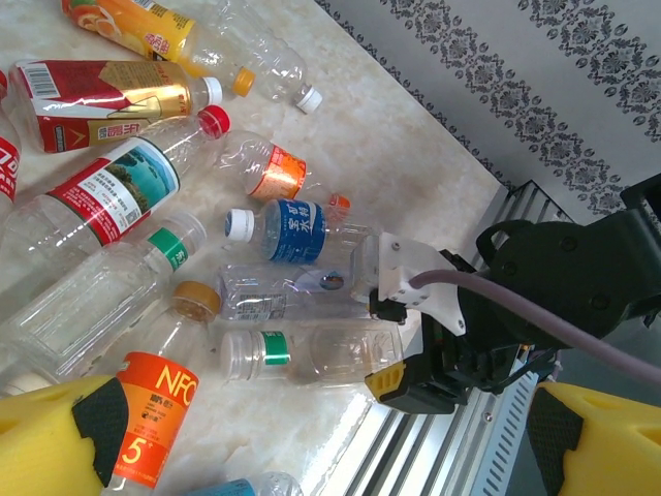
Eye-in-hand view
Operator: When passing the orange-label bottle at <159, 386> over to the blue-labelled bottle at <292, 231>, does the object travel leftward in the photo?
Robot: no
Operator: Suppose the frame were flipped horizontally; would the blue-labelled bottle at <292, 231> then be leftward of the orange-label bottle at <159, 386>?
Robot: yes
